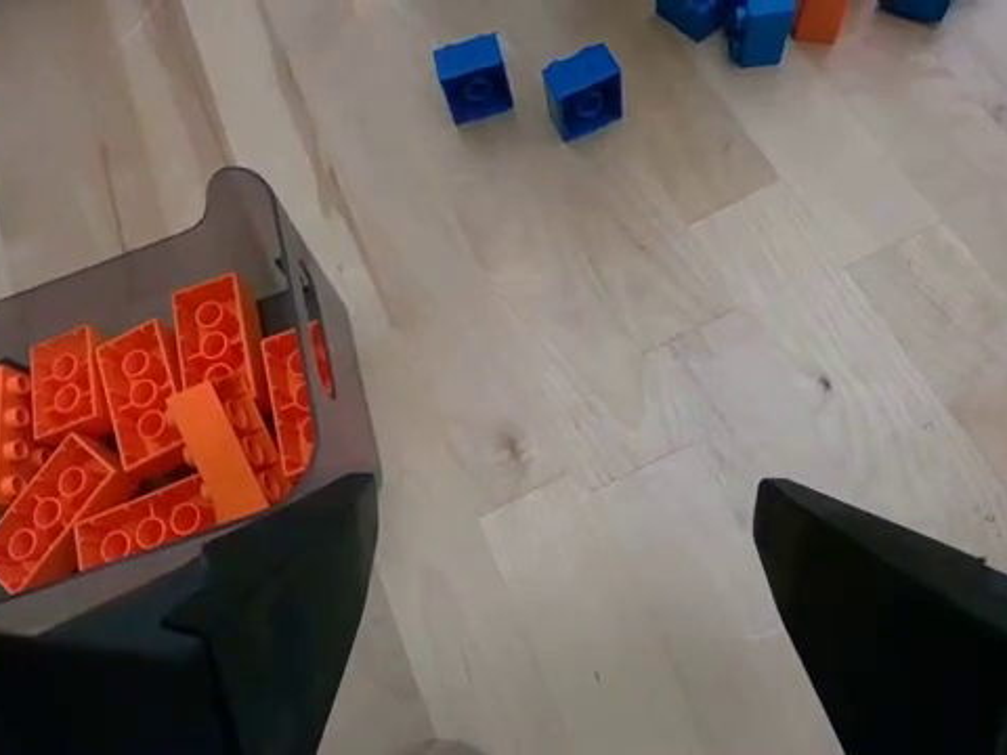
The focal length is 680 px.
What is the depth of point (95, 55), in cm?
41.3
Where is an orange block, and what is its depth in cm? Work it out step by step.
Location: (80, 483)
Edges: (4, 585), (108, 454)
Span in pixels = sqrt((108 - 4)^2 + (585 - 454)^2) = 167 px
Physical span ≈ 6.7 cm
Distance from the camera = focal length * physical span / span in pixels = 680 * 6.7 / 167 = 27.3 cm
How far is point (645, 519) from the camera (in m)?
0.27
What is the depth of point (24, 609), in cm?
22.0
